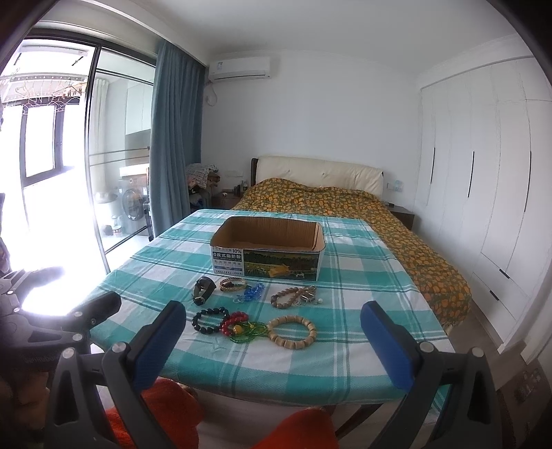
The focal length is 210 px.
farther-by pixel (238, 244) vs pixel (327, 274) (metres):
0.14
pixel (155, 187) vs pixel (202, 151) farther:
pixel (202, 151)
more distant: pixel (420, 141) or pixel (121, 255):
pixel (420, 141)
